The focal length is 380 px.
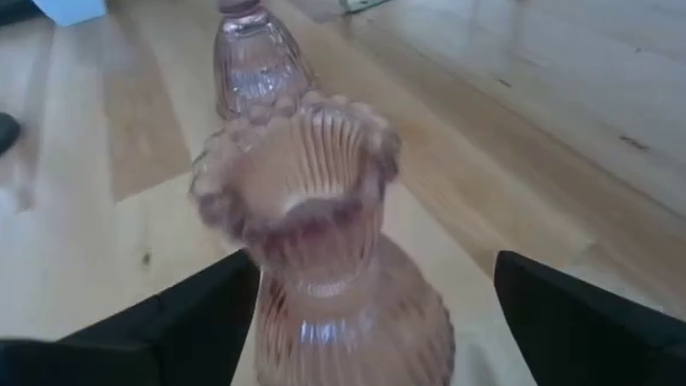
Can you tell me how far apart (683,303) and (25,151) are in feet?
1.16

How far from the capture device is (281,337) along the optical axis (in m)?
0.09

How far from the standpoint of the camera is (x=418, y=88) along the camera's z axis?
233mm

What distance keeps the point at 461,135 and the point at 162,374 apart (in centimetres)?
17.6

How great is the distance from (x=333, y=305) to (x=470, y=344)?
0.07 metres

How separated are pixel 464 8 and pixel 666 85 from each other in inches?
5.87

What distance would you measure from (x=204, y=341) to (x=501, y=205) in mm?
134

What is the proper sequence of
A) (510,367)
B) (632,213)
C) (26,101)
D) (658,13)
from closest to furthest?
(510,367), (632,213), (658,13), (26,101)

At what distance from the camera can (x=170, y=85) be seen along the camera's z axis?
0.28 metres

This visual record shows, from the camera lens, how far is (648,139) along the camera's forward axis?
17.9 centimetres

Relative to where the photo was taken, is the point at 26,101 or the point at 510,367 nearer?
the point at 510,367

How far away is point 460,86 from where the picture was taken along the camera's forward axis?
0.749 ft

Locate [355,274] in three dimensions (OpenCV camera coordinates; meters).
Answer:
(0.003, 0.017, 0.082)

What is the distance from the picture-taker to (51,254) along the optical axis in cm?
18.5

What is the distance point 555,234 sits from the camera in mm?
151

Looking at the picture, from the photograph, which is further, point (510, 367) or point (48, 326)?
point (48, 326)

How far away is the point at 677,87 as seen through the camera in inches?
7.86

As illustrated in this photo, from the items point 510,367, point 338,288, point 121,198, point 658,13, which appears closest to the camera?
point 338,288

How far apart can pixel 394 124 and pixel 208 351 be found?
164mm

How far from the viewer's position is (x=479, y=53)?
9.87 inches

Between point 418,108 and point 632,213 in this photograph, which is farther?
point 418,108

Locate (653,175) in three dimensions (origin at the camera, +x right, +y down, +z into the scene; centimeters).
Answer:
(13.4, -0.7, 16.4)

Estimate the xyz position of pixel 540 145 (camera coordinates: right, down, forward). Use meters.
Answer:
(0.096, -0.023, 0.186)
